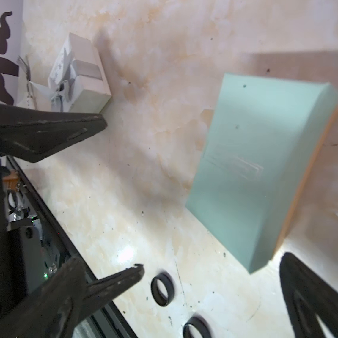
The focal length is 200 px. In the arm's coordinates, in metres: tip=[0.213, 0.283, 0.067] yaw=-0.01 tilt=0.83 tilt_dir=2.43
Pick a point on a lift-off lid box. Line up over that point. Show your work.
Lift-off lid box: pixel (260, 172)
Going straight down, the gripper lands at: (237, 234)
Offset right in the image: about 0.032 m
Offset up in the image: about 0.043 m
Image right, in the arm's axes = (cos(yaw), sin(yaw)) = (cos(-0.01), sin(-0.01)) = (1.000, -0.010)
Image up, in the arm's axes = (-sin(yaw), cos(yaw)) = (0.010, 1.000)
Move = offset right * image right + offset up * image up = 0.032 * (1.000, -0.010) + 0.043 * (0.010, 1.000) = (0.032, 0.043) m
New position = tip + move = (0.213, 0.283) + (0.032, 0.043) = (0.245, 0.326) m
Distance to move = sqrt(0.032^2 + 0.043^2) = 0.054 m
Already lined up (within 0.02 m)? 0.054 >= 0.02, so no
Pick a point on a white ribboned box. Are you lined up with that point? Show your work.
White ribboned box: pixel (80, 77)
Going straight down, the gripper lands at: (237, 234)
Offset right in the image: about -0.146 m
Offset up in the image: about 0.125 m
Image right, in the arm's axes = (cos(yaw), sin(yaw)) = (cos(-0.01), sin(-0.01)) = (1.000, -0.010)
Image up, in the arm's axes = (-sin(yaw), cos(yaw)) = (0.010, 1.000)
Move = offset right * image right + offset up * image up = -0.146 * (1.000, -0.010) + 0.125 * (0.010, 1.000) = (-0.145, 0.126) m
New position = tip + move = (0.213, 0.283) + (-0.145, 0.126) = (0.068, 0.409) m
Distance to move = sqrt((-0.145)^2 + 0.126^2) = 0.192 m
Lined up (within 0.02 m)? 0.192 >= 0.02, so no
